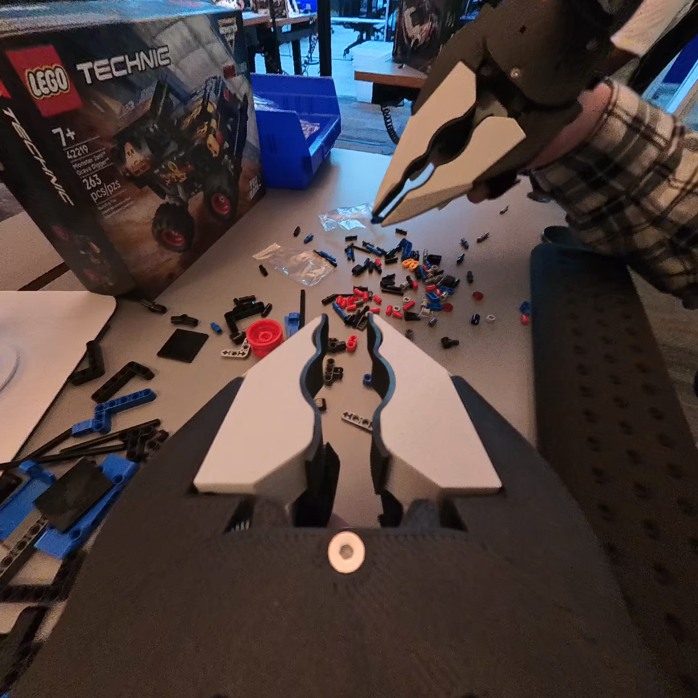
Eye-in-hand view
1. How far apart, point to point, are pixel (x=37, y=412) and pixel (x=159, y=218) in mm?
191 mm.
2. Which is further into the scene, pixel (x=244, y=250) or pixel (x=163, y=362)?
Pixel (x=244, y=250).
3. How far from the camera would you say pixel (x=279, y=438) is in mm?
73 mm.
